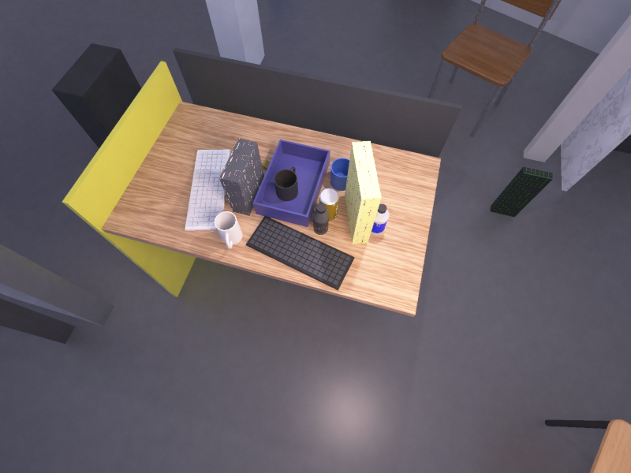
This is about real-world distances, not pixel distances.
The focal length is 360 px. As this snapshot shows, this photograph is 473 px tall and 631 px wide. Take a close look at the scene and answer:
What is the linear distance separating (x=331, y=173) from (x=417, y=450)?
135.4cm

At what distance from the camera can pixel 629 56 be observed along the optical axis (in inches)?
68.00

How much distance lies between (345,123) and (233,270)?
1058 mm

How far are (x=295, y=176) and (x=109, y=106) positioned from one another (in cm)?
154.9

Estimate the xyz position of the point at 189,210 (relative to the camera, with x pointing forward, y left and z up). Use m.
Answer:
(1.316, 0.459, 0.096)

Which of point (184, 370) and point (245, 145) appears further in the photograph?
point (184, 370)

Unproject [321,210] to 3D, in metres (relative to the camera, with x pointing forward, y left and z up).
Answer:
(1.162, -0.019, 0.083)

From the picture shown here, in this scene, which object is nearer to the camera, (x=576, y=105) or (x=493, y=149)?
(x=576, y=105)

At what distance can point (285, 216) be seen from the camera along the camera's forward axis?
127.4cm

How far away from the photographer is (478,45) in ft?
7.455

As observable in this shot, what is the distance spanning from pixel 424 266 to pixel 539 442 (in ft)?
3.232

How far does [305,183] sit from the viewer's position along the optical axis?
1.381 metres

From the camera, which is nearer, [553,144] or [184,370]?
[184,370]

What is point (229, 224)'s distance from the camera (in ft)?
4.186

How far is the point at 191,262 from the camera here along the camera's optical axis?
6.832 ft

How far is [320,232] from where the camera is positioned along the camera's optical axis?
1.265 m

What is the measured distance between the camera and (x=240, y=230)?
124.5 cm

